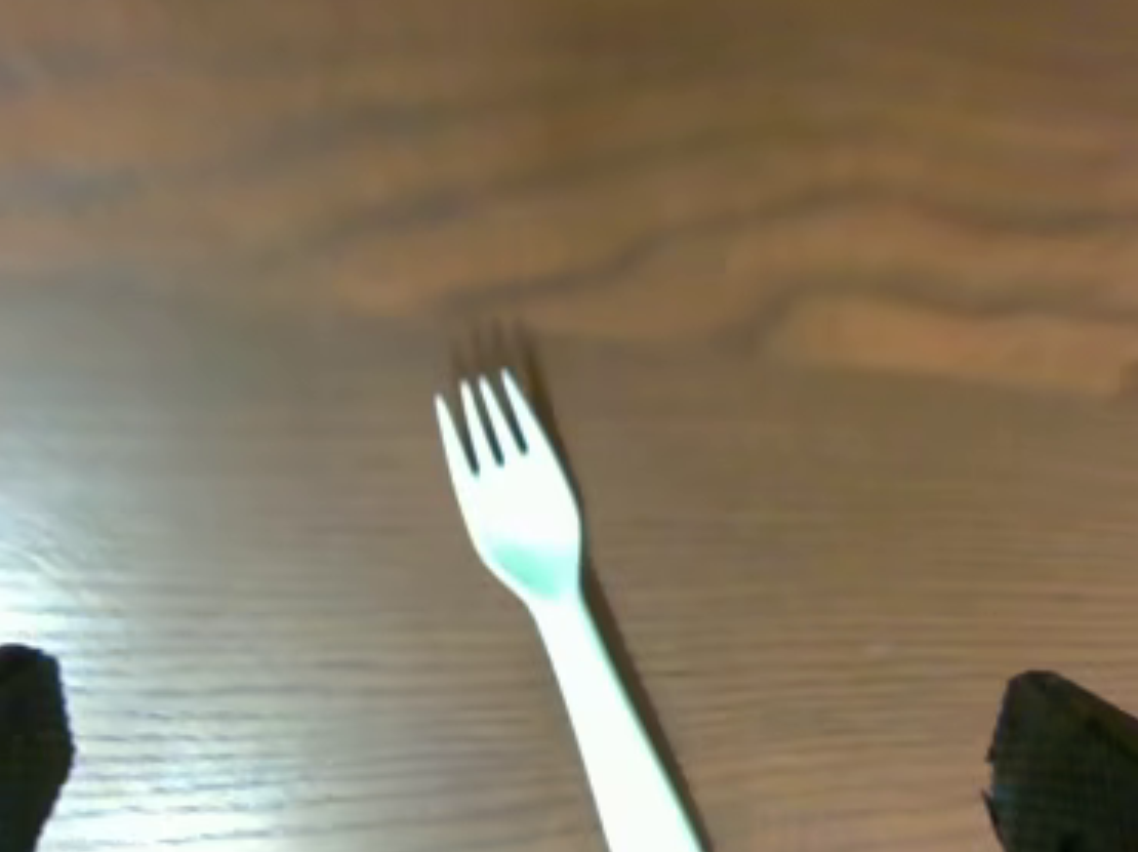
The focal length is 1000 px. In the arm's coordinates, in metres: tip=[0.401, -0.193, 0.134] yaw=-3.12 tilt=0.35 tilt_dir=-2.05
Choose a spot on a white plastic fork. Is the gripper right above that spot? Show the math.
White plastic fork: pixel (512, 487)
Where the gripper would land: (415, 445)
Offset right in the picture: about 0.023 m
Offset up in the picture: about -0.010 m
Picture right, in the arm's axes = (cos(yaw), sin(yaw)) = (cos(-3.12), sin(-3.12)) = (-1.000, -0.022)
Picture up, in the arm's axes = (-sin(yaw), cos(yaw)) = (0.022, -1.000)
Move = offset right * picture right + offset up * picture up = 0.023 * (-1.000, -0.022) + (-0.010) * (0.022, -1.000) = (-0.023, 0.009) m
New position = tip + move = (0.401, -0.193) + (-0.023, 0.009) = (0.378, -0.184) m
Distance to move = sqrt((-0.023)^2 + 0.009^2) = 0.025 m
Lined up (within 0.02 m)? 0.025 >= 0.02, so no
